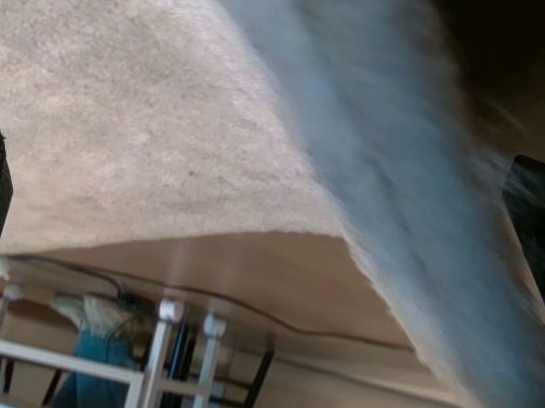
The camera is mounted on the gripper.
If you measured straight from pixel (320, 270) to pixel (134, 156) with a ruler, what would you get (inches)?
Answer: About 12.1 inches.
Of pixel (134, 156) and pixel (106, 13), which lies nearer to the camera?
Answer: Pixel (106, 13) is closest.
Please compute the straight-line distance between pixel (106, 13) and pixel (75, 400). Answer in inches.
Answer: That's roughly 60.4 inches.
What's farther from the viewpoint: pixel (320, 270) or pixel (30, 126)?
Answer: Pixel (320, 270).
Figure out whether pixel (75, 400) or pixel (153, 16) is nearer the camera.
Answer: Pixel (153, 16) is nearer.
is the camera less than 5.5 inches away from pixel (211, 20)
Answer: nope
